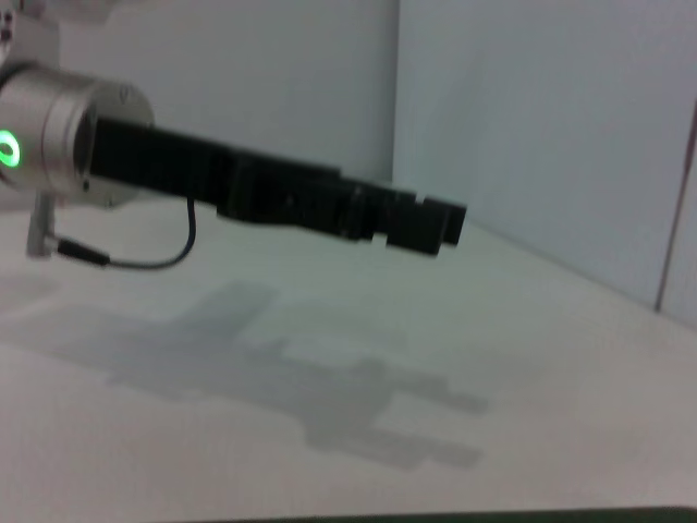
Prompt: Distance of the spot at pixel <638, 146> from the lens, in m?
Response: 0.480 metres

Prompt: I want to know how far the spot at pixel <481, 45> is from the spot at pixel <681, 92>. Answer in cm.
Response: 21.6 centimetres

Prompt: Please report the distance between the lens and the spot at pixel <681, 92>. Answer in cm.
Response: 44.1 centimetres

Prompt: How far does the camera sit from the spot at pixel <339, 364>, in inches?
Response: 16.0 inches

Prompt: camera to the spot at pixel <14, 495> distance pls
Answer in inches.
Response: 11.6 inches

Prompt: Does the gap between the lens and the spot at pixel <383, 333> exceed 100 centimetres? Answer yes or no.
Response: No

